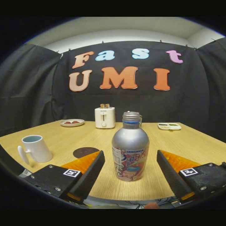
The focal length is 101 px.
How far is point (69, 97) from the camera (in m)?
1.045
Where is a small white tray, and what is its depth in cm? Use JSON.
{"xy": [169, 126], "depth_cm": 69.3}
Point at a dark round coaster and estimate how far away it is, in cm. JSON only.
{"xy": [84, 152], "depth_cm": 33.9}
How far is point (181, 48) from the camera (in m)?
0.791
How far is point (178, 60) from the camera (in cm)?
82.5
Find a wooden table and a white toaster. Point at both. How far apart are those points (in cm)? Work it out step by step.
Wooden table: pixel (200, 144), depth ≈ 35.8 cm
White toaster: pixel (104, 117), depth ≈ 70.0 cm
Difference across the image ≈ 51.5 cm
Depth difference = 70.0 − 35.8 = 34.2 cm
Total distance = √(difference across the image² + depth difference²) = √(51.5² + 34.2²) = 61.8 cm
